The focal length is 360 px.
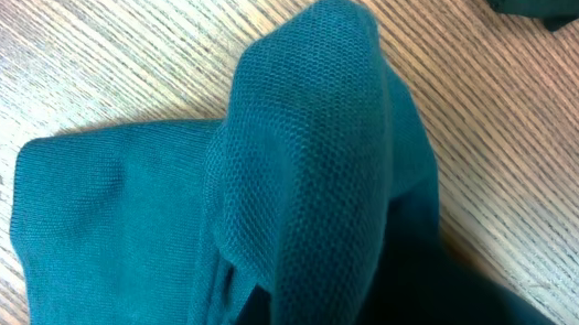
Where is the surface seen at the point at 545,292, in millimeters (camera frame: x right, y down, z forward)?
(104, 53, 142)

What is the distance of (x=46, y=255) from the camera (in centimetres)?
13.7

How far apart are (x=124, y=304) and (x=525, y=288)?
0.532ft

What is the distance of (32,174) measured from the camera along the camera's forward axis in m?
0.130

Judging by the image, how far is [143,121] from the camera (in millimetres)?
128

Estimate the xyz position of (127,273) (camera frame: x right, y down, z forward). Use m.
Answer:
(-0.064, 0.044, 0.141)

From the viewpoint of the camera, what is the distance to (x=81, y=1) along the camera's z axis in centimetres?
11.8

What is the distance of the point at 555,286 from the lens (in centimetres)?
14.1

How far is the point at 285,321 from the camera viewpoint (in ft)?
0.219

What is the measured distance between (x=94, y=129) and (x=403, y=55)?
112mm

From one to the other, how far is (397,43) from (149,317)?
0.139 m

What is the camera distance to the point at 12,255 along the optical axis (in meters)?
0.142

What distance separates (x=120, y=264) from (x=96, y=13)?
0.303 feet

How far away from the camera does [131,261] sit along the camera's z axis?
5.51 inches

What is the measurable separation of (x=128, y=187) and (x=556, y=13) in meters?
0.153

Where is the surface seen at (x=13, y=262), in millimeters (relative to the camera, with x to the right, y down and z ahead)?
(-111, 41, 143)

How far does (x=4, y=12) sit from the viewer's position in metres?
0.120

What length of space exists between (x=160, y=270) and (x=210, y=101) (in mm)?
69
